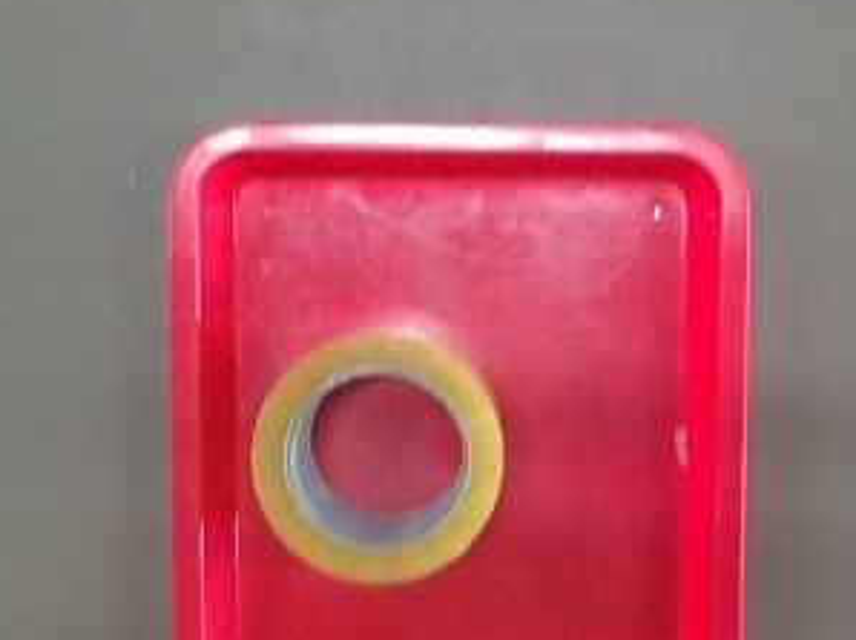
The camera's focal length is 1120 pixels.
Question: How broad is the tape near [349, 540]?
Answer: The physical width of the tape near [349, 540] comes out to 4.4 in.

